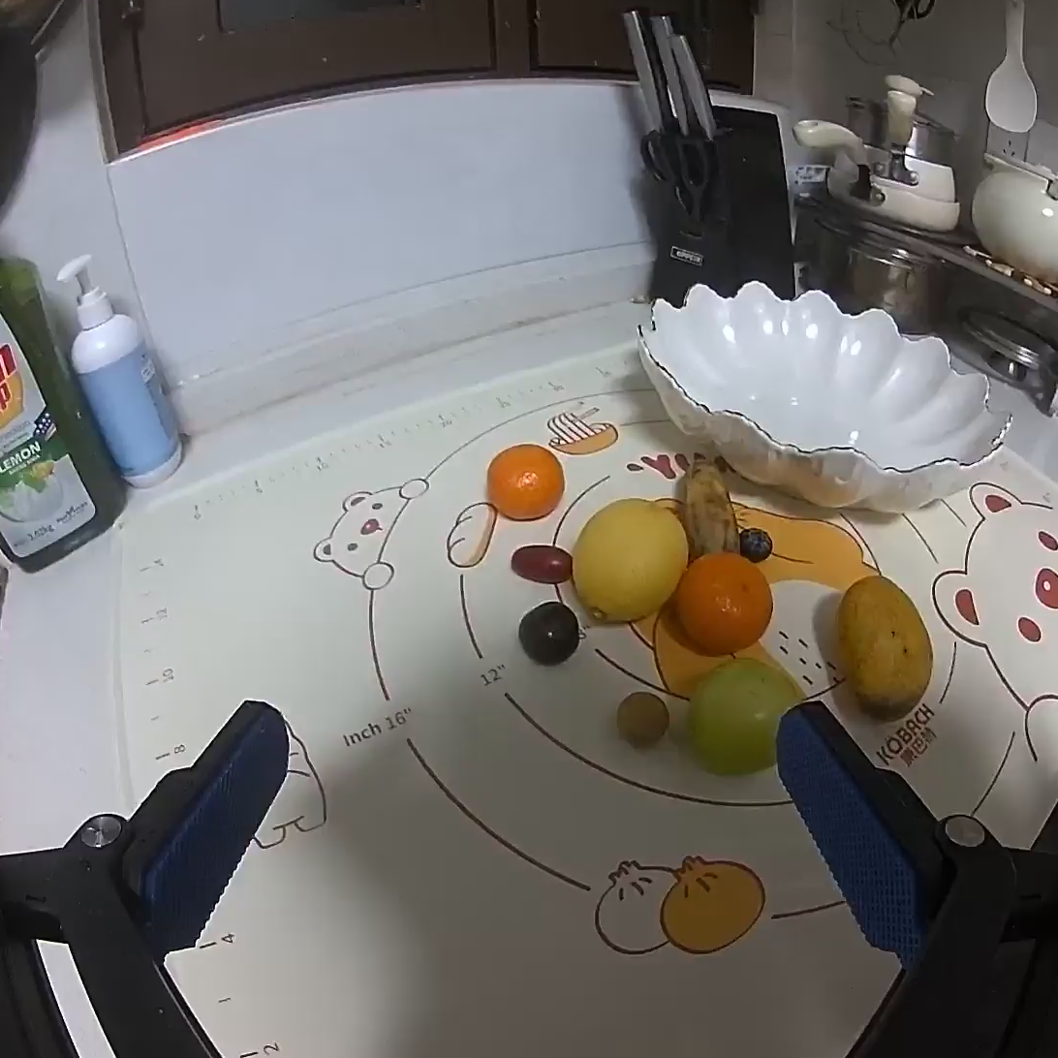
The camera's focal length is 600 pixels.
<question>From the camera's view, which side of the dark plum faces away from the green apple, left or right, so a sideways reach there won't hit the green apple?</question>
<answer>left</answer>
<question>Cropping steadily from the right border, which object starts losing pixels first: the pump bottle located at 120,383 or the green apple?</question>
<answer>the green apple</answer>
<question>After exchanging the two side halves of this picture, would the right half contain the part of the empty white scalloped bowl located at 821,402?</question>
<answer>no</answer>
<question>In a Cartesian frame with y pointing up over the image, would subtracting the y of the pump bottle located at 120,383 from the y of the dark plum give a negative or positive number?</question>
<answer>negative</answer>
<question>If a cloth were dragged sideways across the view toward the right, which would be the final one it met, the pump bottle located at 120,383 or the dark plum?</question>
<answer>the dark plum</answer>
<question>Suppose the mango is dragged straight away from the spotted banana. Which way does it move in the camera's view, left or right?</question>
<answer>right</answer>
